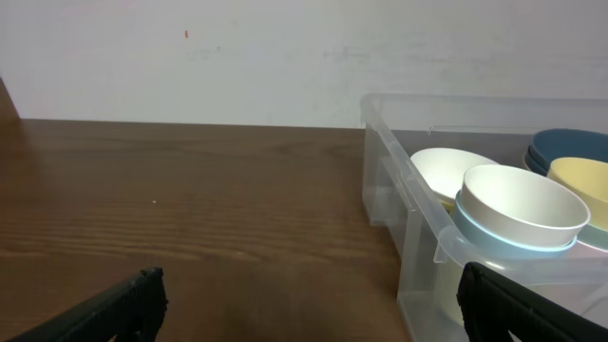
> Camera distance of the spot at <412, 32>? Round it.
0.52 meters
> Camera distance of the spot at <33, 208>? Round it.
0.38 meters
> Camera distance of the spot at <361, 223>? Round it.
0.38 meters
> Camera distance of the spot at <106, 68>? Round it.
0.55 meters
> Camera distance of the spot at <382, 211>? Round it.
0.37 meters
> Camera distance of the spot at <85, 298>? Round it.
0.27 meters
